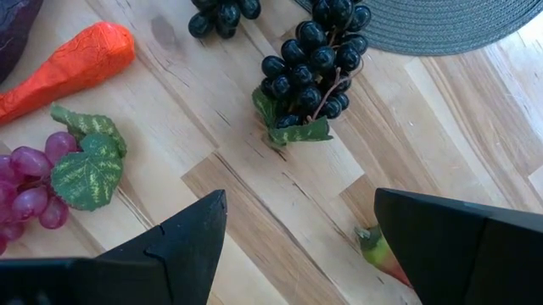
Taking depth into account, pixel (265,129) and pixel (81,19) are 0.173m apart.
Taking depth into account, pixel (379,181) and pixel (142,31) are 0.247m apart.
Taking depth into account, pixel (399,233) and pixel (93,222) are 0.244m apart.
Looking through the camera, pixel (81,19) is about 0.218m away.
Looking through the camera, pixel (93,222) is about 0.231m away.
